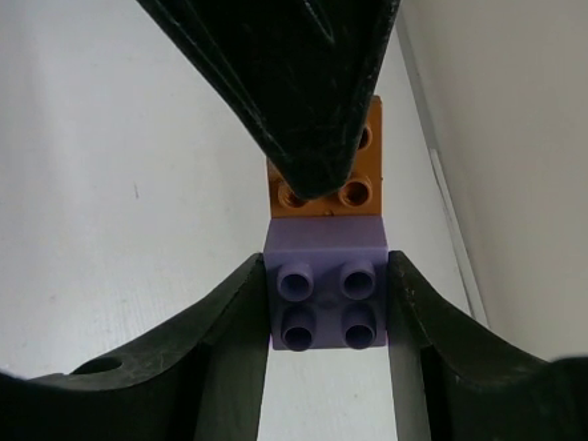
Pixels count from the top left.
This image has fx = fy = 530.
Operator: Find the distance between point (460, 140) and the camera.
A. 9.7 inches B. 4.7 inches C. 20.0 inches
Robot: C
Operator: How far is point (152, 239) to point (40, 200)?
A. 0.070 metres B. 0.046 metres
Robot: A
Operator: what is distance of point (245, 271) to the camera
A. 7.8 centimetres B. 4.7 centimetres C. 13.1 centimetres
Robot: C
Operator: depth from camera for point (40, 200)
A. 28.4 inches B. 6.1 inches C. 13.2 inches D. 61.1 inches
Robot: C
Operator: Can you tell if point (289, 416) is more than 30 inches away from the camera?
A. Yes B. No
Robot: B
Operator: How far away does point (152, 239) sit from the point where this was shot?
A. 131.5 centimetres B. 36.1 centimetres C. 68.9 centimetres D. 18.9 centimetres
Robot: B
